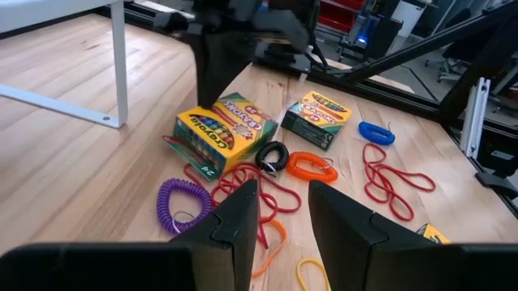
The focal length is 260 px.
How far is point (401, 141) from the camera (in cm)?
42.9
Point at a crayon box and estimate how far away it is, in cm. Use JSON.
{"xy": [220, 134], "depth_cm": 26.7}
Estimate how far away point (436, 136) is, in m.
0.48
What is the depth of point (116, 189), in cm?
21.9
